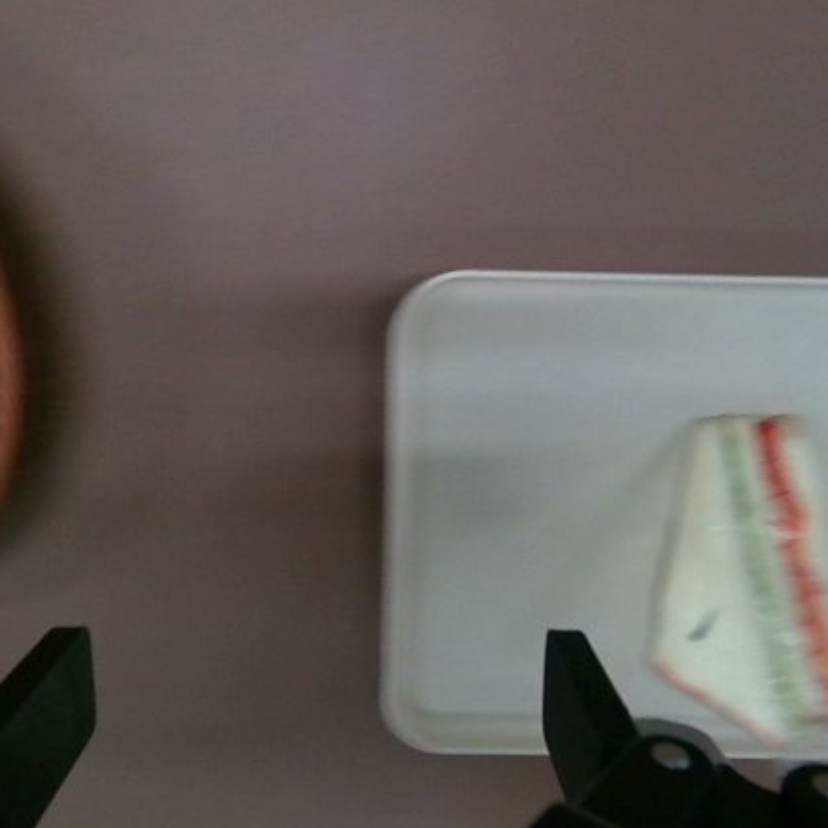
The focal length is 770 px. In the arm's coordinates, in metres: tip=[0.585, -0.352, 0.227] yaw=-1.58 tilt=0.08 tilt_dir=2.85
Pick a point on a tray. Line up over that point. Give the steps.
Tray: pixel (549, 391)
Going straight down, the gripper lands at: (363, 391)
Gap right in the picture ~ 0.092 m
Gap up in the picture ~ 0.000 m
Picture right, in the arm's axes = (cos(yaw), sin(yaw)) = (cos(-1.58), sin(-1.58)) = (-0.009, -1.000)
Picture up, in the arm's axes = (-sin(yaw), cos(yaw)) = (1.000, -0.009)
Move = gap right * picture right + gap up * picture up = 0.092 * (-0.009, -1.000) + 0.000 * (1.000, -0.009) = (-0.001, -0.092) m
New position = tip + move = (0.585, -0.352) + (-0.001, -0.092) = (0.584, -0.444) m
Length of the move = sqrt((-0.001)**2 + (-0.092)**2) = 0.092 m
Lined up before moving (within 0.02 m)? 0.092 >= 0.02, so no
